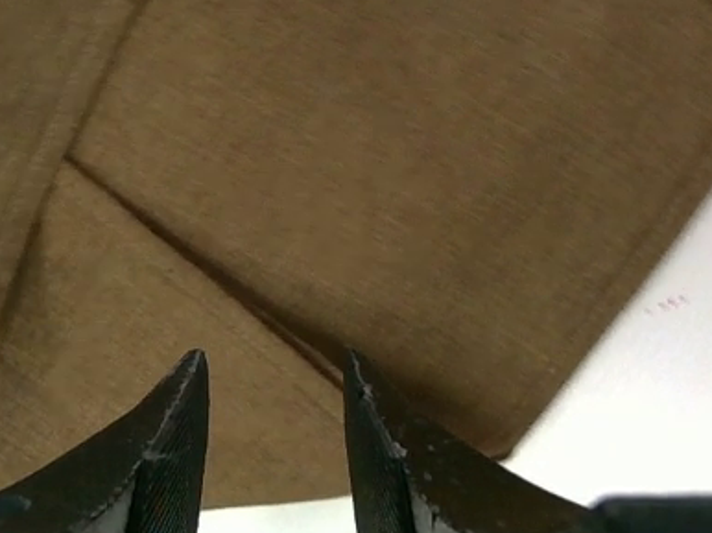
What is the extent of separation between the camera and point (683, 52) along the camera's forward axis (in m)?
0.235

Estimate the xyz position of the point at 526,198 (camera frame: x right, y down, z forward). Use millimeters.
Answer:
(57, -23, 249)

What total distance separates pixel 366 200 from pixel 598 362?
0.336ft

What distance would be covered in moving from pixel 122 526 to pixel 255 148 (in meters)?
0.183

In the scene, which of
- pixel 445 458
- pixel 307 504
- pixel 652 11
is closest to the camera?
pixel 445 458

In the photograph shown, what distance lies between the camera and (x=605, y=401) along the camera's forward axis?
273 mm

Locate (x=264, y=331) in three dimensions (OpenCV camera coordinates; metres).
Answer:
(-0.034, 0.024, 0.265)

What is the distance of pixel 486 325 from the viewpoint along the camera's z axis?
10.36 inches

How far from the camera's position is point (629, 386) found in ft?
0.889

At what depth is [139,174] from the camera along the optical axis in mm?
250

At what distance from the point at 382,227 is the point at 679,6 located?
0.377 feet

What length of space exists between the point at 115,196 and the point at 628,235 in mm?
178

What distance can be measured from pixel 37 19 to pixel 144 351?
12.5cm

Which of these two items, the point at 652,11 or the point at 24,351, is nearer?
the point at 652,11

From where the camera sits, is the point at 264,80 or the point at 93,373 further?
the point at 93,373

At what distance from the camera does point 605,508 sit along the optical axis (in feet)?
0.131

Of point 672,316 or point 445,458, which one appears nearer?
point 445,458

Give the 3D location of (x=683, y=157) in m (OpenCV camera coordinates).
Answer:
(0.106, -0.036, 0.245)

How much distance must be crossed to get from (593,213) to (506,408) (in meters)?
0.077

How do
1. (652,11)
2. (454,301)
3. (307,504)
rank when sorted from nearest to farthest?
(652,11), (454,301), (307,504)

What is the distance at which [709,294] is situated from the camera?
0.260 meters

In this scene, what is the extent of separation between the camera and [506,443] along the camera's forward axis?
0.905 ft

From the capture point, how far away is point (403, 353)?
267 millimetres
